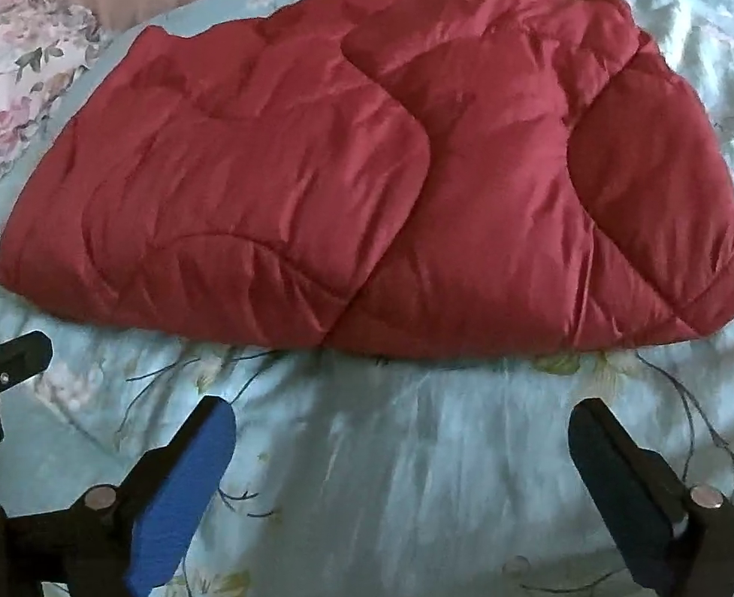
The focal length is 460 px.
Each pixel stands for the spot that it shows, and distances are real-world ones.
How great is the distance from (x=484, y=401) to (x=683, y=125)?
159 mm

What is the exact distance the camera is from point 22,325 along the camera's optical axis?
1.025 feet

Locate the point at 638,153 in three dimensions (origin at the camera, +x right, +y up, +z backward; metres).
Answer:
(0.116, 0.061, -0.167)

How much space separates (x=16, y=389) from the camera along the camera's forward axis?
0.261 meters

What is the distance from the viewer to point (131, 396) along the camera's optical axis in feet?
0.877

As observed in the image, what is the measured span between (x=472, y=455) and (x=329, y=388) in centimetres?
8.6

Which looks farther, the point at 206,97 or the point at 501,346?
the point at 206,97

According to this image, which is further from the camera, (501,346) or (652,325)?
(501,346)

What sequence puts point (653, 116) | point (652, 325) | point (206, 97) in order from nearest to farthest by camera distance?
point (652, 325)
point (653, 116)
point (206, 97)

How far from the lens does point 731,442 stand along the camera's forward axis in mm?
141

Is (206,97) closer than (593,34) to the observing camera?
No

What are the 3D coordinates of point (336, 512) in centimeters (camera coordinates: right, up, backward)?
(-1.5, -9.8, -19.8)

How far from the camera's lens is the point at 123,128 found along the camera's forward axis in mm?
274

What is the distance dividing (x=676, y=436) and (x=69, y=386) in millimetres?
360

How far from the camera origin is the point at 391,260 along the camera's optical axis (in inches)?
7.10

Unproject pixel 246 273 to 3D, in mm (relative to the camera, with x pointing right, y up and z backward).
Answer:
(-54, 11, -203)

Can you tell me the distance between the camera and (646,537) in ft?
0.214

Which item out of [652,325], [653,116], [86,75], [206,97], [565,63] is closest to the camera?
[652,325]

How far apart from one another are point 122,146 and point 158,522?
0.268 m

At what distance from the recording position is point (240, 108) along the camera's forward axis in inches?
9.29

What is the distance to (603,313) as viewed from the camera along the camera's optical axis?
0.517ft

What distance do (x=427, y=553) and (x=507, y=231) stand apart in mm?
132

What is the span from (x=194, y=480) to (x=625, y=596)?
151 millimetres
